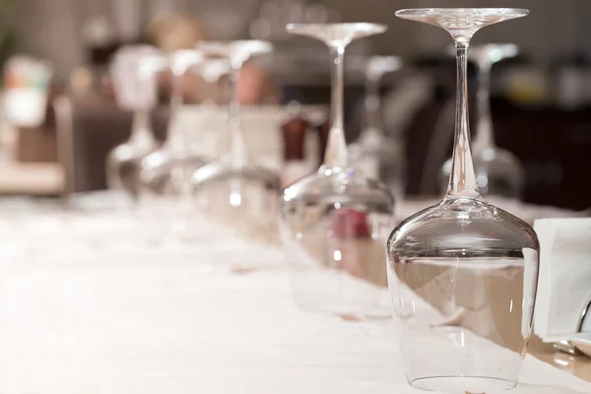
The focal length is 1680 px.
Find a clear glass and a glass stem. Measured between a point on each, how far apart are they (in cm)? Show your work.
Clear glass: pixel (339, 212), depth ≈ 125.4 cm
Glass stem: pixel (462, 138), depth ≈ 96.5 cm
Gap in the image plane ≈ 7.7 cm
Depth gap = 125.4 - 96.5 = 28.9 cm
Distance = √(gap in the image plane² + depth gap²) = √(7.7² + 28.9²) = 29.9 cm
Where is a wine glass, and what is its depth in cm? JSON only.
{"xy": [464, 262], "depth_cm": 96.7}
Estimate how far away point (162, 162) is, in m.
1.831
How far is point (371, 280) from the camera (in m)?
1.307
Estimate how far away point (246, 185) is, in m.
1.573
